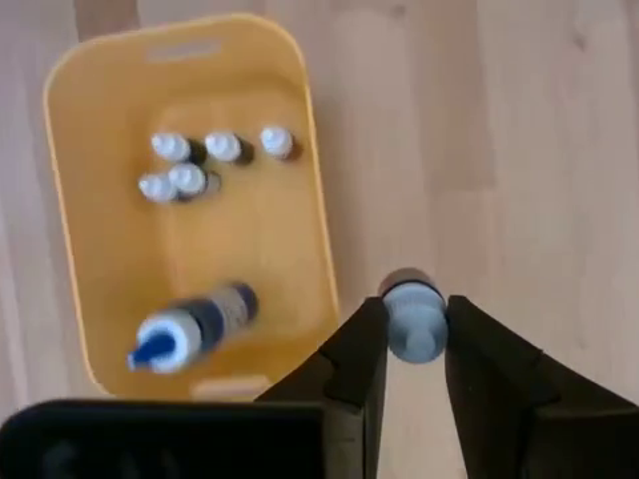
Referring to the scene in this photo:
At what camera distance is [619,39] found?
0.273 m

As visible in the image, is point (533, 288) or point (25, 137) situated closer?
point (533, 288)

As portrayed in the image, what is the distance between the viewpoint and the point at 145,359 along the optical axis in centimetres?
21.2

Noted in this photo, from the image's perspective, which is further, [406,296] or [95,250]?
[95,250]

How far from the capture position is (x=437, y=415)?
295 mm

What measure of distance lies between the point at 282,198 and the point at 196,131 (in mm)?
78

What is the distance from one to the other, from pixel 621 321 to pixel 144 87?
35.4cm

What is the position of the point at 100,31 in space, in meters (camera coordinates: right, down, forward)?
(-0.156, -0.149, 0.325)

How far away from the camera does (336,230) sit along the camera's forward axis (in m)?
0.303

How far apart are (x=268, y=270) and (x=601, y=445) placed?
0.277 m

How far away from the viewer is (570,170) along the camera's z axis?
0.917 ft

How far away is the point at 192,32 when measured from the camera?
23.6 cm

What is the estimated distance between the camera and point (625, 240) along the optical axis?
27.5cm

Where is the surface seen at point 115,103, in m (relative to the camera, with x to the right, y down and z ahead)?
(-0.126, -0.085, 0.283)

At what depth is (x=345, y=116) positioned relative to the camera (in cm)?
30.1

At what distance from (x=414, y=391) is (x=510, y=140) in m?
0.188

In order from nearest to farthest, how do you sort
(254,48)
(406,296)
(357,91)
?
(406,296)
(254,48)
(357,91)

